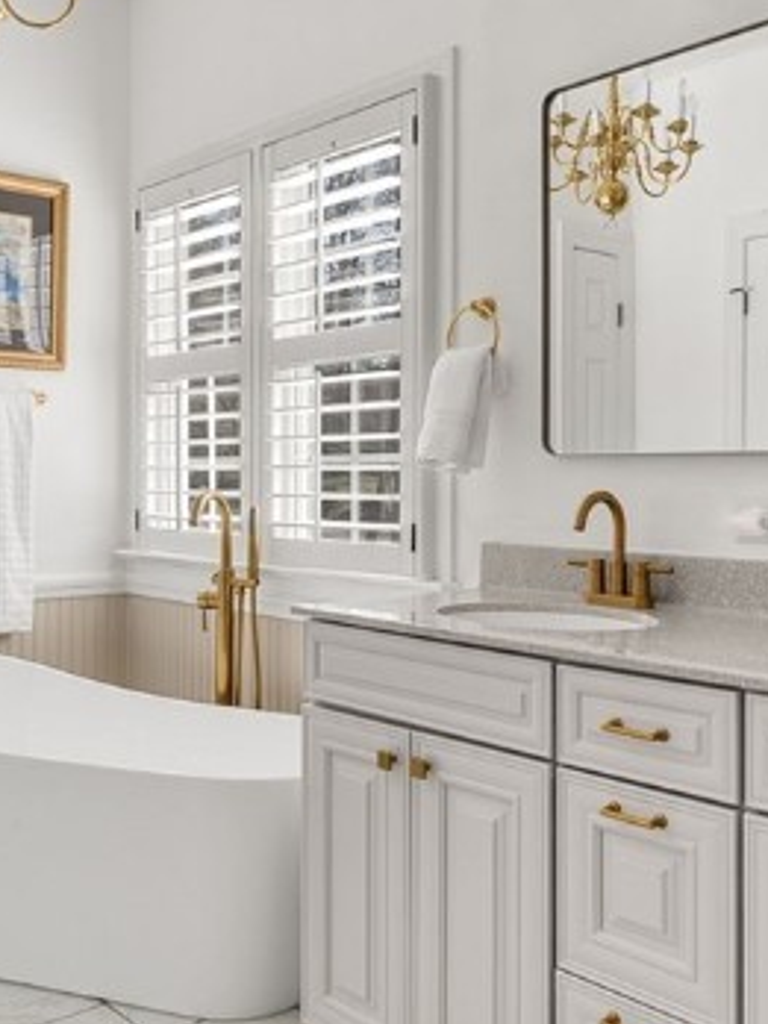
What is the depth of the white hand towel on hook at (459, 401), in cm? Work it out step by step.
Endpoints: (464, 346), (448, 471)
Physical span ≈ 27.1 cm
Span in pixels = √((464 − 448)² + (471 − 346)²) = 126 px
Focal length ≈ 1200 px
Distance from the camera = focal length × physical span ÷ span in pixels = 1200 × 27.1 ÷ 126 = 258.1 cm
